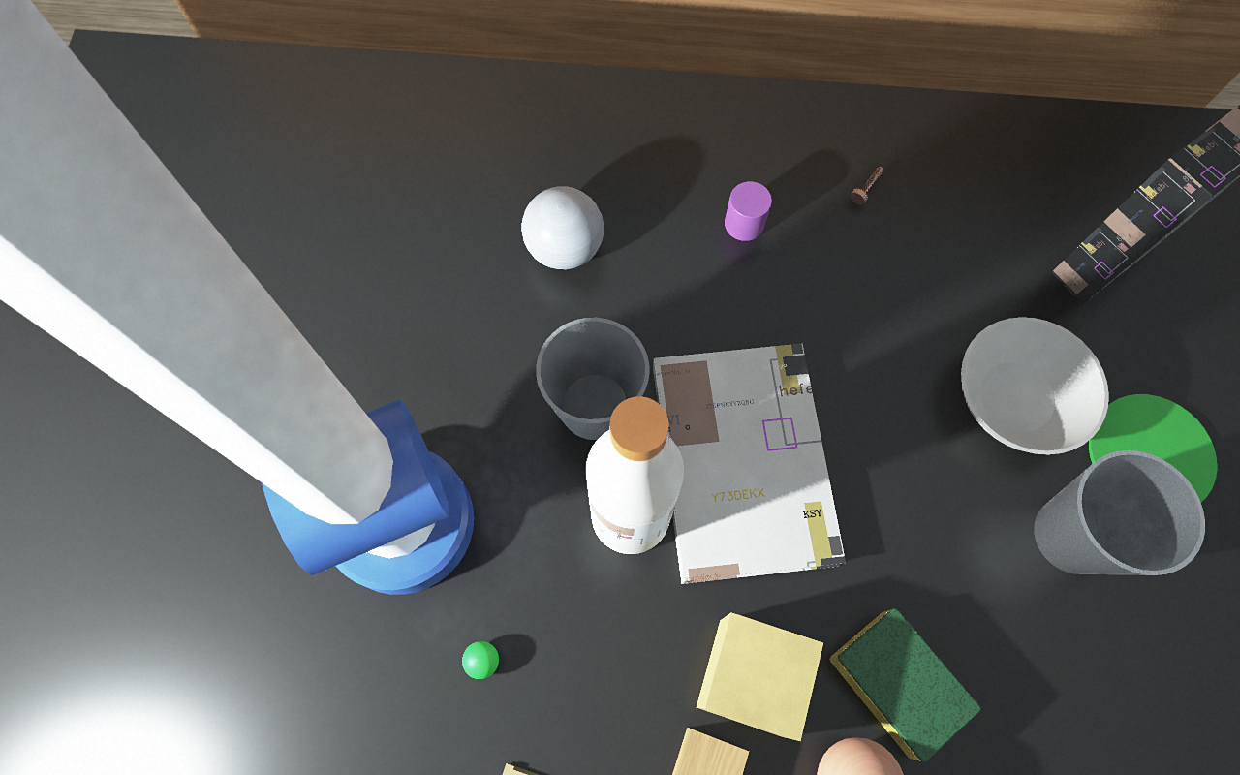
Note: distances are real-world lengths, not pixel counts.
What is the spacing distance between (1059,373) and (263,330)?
60.5cm

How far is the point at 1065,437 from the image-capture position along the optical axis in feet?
2.162

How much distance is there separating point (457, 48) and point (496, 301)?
46.3 cm

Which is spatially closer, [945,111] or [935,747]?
[935,747]

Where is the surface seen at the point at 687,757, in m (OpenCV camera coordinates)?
(0.045, 0.248, 0.577)

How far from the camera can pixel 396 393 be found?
68.6cm

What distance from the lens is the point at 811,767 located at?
0.596 meters

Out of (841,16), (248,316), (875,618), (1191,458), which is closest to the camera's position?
(248,316)

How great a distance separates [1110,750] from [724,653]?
0.949ft

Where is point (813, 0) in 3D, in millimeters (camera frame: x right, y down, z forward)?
(205, -410, 912)

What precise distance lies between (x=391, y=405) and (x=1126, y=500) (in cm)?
52.2

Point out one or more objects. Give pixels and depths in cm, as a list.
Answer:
- cup [591, 373]: 68.6 cm
- bottle [634, 478]: 47.9 cm

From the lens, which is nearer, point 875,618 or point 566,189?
point 875,618

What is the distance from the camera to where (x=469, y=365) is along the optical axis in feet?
2.280

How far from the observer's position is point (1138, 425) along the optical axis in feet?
2.222

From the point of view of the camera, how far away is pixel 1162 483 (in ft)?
1.934

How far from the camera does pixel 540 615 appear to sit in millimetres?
629

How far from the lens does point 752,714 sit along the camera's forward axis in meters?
0.548
